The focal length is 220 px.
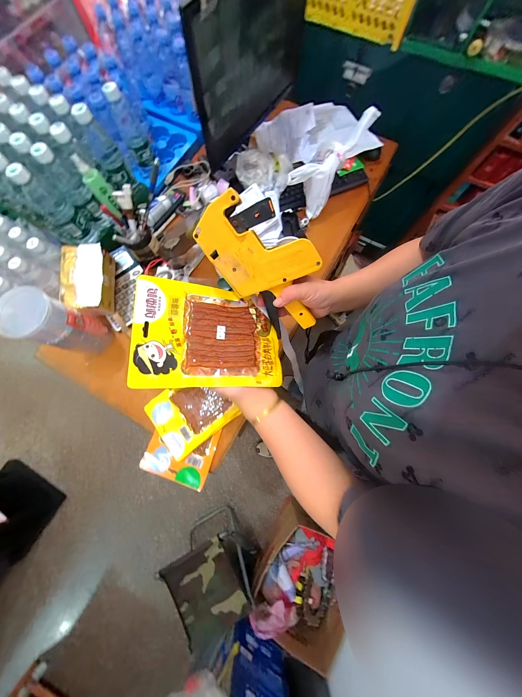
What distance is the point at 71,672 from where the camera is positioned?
38.89 inches

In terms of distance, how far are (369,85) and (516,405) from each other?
120.1 centimetres

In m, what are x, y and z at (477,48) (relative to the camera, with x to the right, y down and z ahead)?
(0.540, -0.747, 0.557)

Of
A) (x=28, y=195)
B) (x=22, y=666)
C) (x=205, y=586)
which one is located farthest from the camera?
(x=22, y=666)

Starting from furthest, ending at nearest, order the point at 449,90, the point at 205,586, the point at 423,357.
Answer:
the point at 205,586
the point at 449,90
the point at 423,357

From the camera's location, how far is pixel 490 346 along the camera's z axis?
0.548ft

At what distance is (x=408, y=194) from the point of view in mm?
957

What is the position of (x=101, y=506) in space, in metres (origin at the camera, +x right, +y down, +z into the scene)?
(-0.845, 0.836, 1.180)

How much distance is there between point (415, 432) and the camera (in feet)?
0.616

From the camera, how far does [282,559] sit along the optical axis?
92.2 cm

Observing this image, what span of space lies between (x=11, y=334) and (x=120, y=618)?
1473 mm

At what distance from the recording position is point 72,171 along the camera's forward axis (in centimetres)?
51.8

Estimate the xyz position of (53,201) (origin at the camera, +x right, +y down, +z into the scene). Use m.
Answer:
(-0.478, -0.338, 0.515)

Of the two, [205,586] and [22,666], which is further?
[22,666]

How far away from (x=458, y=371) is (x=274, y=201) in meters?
0.682

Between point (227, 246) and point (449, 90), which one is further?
point (449, 90)

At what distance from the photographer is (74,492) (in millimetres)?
1204

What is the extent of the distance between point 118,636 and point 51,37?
3273 millimetres

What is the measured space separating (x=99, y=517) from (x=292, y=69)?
2.021 metres

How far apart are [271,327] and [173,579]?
1088mm

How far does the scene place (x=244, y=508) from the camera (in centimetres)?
113.4

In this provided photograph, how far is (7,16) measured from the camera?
3.721ft

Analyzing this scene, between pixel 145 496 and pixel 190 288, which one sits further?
pixel 145 496
